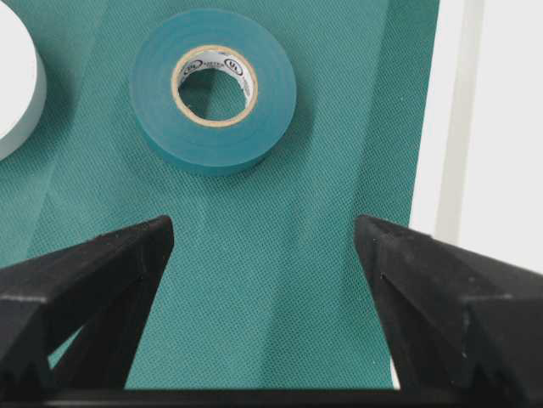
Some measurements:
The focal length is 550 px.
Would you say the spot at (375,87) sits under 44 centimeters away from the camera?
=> Yes
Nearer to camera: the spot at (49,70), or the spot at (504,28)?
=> The spot at (49,70)
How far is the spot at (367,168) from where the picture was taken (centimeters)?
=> About 25.6 centimeters
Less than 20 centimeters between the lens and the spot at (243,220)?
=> No
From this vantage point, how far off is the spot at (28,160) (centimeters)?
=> About 22.9 centimeters
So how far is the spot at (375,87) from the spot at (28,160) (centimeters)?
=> About 16.0 centimeters
